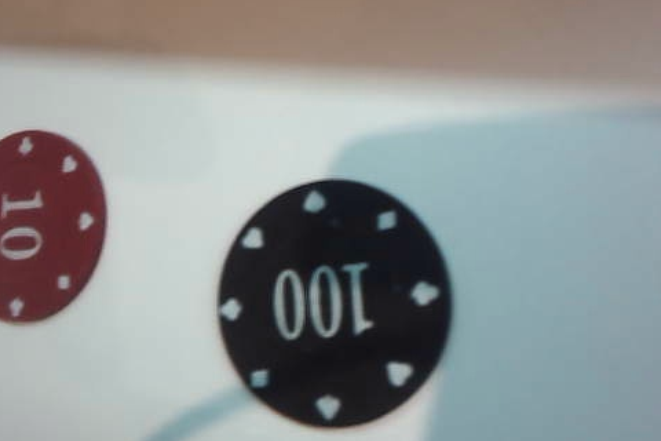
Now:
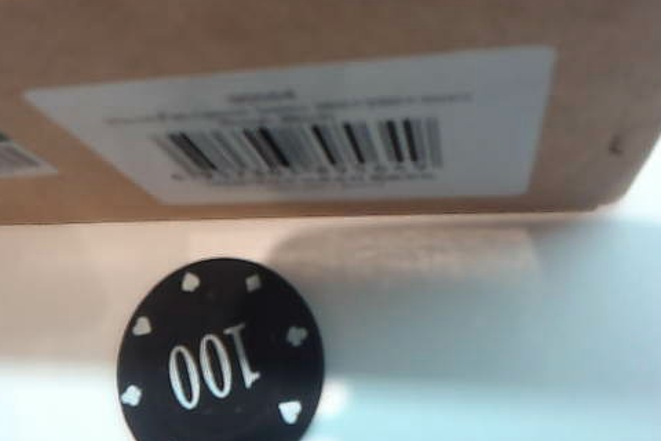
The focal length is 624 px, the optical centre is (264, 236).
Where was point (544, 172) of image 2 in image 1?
out of view
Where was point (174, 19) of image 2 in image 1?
out of view
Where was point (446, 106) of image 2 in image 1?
out of view
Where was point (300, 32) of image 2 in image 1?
out of view
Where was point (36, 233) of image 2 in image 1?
out of view
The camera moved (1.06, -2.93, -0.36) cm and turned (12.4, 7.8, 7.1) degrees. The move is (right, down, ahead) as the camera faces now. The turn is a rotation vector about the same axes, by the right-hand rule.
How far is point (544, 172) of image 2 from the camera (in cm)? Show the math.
Same point in image 1: out of view, so can't triangulate
Estimated depth ≈ 8.9 cm
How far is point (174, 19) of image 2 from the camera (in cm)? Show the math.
Same point in image 1: out of view, so can't triangulate
Estimated depth ≈ 6.2 cm
